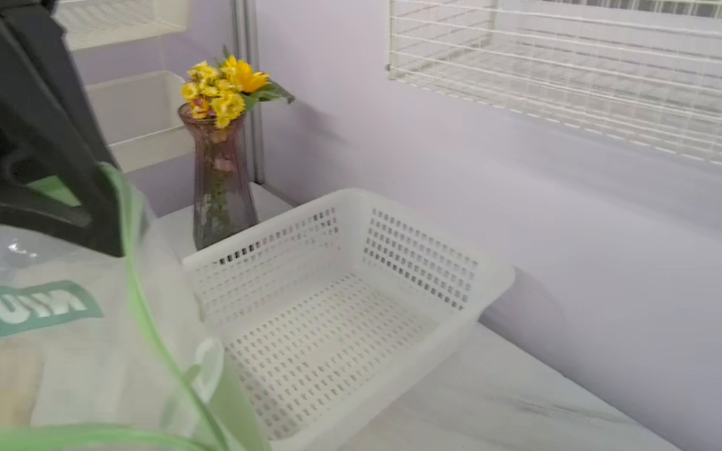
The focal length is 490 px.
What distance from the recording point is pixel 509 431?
0.517 m

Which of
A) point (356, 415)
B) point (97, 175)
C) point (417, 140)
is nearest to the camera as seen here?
point (97, 175)

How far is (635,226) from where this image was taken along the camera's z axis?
0.505 metres

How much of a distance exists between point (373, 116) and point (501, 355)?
1.099 feet

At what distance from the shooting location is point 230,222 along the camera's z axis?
2.286 feet

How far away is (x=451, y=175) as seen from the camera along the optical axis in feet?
2.102

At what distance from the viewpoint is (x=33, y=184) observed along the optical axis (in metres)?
0.164

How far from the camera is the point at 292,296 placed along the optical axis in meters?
0.649

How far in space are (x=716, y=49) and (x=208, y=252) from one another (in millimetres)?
497

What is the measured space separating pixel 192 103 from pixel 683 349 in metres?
0.590

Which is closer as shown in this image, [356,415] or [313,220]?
[356,415]

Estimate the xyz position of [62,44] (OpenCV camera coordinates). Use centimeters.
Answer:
(-10.3, -5.8, 15.3)

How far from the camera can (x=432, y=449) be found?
0.492m

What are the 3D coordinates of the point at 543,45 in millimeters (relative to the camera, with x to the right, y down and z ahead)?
(168, -160, 493)

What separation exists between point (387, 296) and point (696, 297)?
0.319 meters

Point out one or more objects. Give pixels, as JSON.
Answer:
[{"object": "green label", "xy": [29, 312]}, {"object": "lifted zip-top bag", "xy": [67, 411]}]

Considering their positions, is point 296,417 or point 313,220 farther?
point 313,220

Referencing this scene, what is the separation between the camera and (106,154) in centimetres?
15.3
